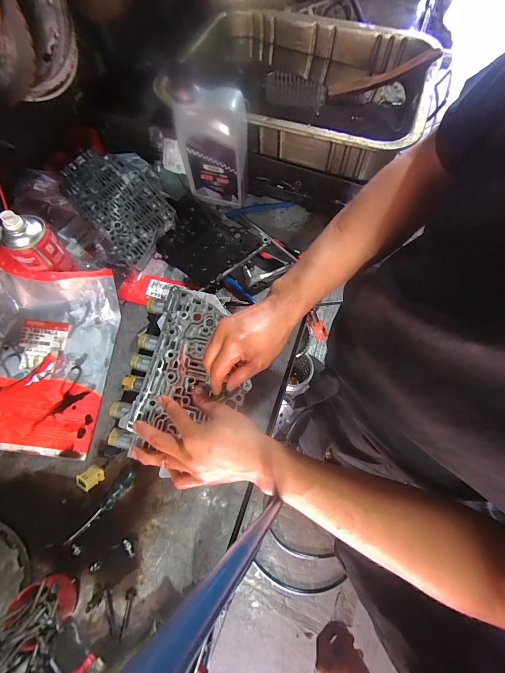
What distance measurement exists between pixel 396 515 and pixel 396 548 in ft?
0.089

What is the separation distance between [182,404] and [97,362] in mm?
219

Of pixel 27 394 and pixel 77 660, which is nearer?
pixel 77 660

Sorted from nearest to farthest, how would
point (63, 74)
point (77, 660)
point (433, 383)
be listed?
point (433, 383), point (77, 660), point (63, 74)

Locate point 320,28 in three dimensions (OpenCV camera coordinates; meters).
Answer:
(0.146, -0.661, 0.640)

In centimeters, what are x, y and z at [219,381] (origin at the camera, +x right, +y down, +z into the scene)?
(-4.1, 5.6, 37.4)

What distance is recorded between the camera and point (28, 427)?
0.491 m

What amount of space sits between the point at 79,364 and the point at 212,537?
0.361 metres

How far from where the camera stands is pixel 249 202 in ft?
2.105

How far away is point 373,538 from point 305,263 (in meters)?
0.298

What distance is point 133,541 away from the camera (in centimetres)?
44.9

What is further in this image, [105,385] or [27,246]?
[105,385]

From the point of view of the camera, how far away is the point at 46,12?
402mm

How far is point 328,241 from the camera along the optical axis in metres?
0.374

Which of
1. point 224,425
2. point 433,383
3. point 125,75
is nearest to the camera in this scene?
point 433,383

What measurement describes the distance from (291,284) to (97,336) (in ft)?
1.233

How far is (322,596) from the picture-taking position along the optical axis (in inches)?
41.95

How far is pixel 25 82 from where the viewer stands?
41.9 centimetres

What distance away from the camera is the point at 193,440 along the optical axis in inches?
13.20

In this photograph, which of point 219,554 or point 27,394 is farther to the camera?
point 27,394

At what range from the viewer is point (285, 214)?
63.2cm

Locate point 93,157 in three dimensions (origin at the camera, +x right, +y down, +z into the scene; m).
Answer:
(-0.317, -0.356, 0.595)

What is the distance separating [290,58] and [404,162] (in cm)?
59.8
